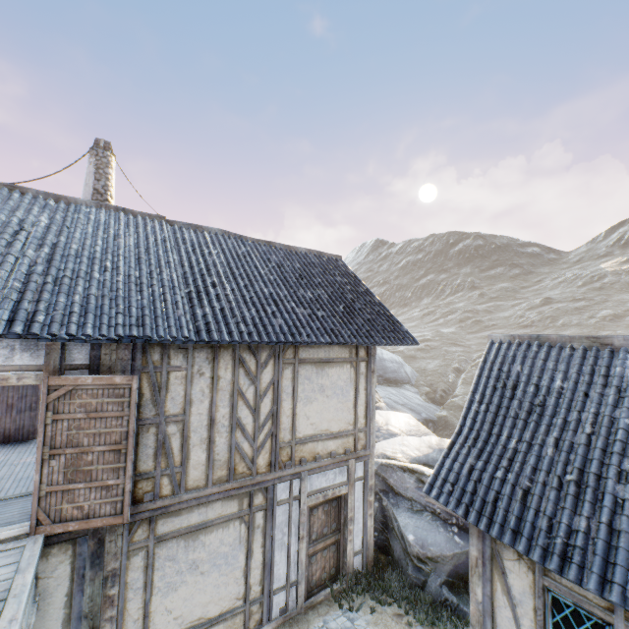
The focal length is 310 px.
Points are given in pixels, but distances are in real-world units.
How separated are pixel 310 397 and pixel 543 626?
5.04m

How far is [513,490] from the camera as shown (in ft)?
16.3

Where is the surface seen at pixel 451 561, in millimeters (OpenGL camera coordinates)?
(3116, -5618, -7148)

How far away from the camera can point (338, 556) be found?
24.8 feet

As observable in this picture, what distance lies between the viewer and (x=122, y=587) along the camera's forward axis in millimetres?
5023

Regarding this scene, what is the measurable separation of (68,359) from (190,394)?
193 cm

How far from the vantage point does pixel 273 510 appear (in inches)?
257

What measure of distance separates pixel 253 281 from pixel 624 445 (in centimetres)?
716

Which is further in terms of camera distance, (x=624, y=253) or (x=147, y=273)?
(x=624, y=253)

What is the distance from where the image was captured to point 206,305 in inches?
239

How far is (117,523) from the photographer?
15.5ft

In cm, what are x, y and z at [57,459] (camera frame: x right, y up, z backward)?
(-369, -208, -452)

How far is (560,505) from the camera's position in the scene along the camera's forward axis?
178 inches

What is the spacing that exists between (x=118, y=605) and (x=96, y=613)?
0.94 ft

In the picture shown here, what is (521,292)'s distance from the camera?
73312 mm

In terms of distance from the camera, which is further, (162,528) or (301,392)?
(301,392)

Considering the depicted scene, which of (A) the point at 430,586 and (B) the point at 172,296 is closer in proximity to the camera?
(B) the point at 172,296

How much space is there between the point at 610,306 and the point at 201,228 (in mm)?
66461

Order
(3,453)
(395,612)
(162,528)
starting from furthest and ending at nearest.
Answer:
(3,453), (395,612), (162,528)

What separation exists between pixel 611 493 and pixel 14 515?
8.96 metres

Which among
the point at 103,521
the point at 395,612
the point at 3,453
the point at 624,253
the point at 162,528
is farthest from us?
the point at 624,253

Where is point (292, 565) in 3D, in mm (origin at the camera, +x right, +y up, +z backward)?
(-475, -5396, -6758)

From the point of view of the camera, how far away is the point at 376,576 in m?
7.45
